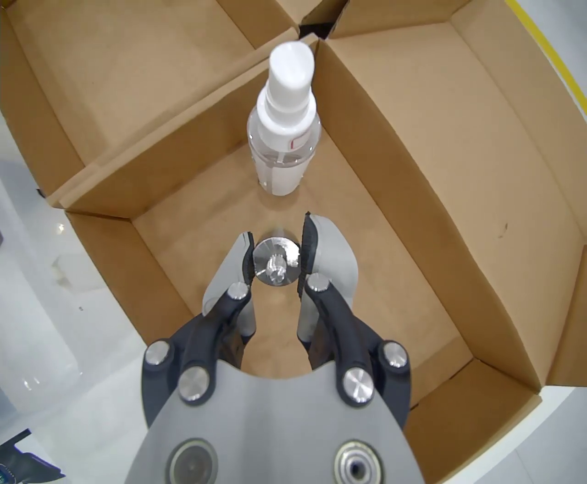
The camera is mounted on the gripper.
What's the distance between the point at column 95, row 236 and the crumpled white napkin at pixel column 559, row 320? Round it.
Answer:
Not in frame
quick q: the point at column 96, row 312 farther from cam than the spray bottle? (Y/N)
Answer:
Y
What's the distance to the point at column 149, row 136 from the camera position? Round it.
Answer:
~14 cm
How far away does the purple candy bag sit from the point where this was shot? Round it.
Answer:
Not in view
